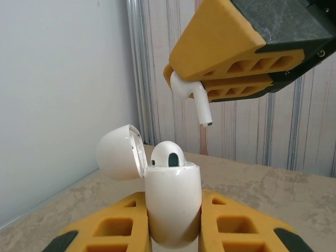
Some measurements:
I want to know how far the open charging case at (173, 205) is from the white earbud at (202, 106).
5.1 centimeters
I want to know how far point (238, 118) is from point (20, 150).
65.6 centimeters
I want to know how far point (135, 69) is from point (329, 238).
76.8 centimeters
